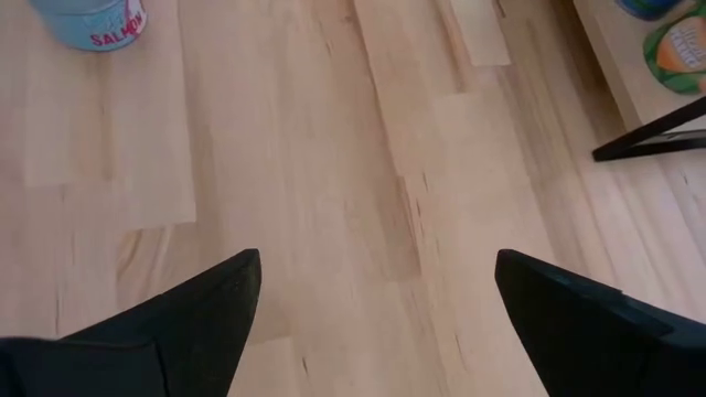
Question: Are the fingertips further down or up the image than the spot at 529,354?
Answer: up

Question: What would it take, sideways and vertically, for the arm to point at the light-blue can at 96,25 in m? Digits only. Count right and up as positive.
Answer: -0.171, +0.081

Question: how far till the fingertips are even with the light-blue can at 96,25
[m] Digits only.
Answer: 0.150

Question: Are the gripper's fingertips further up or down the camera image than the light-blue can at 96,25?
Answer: down

